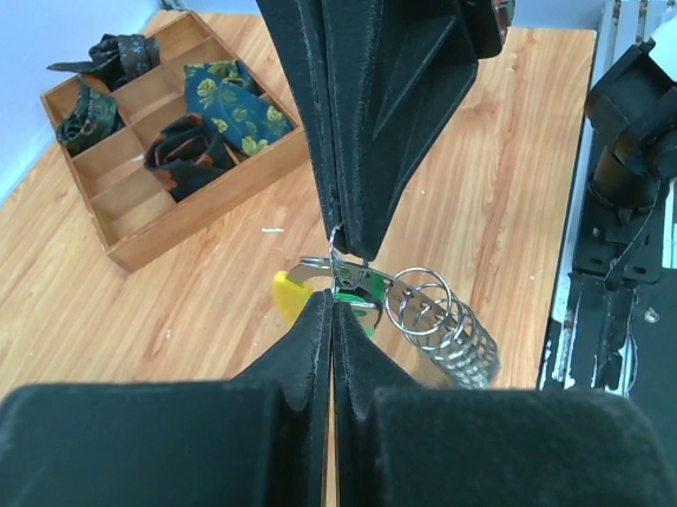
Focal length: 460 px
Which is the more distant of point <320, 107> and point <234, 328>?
Point <234, 328> is farther.

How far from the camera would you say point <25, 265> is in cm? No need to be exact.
Somewhere near 57 cm.

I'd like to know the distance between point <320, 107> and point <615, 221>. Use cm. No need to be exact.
That's roughly 41 cm.

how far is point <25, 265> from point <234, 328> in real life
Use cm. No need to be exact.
Roughly 31 cm.

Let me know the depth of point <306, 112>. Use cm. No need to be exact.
The camera is 14 cm from point <306, 112>.

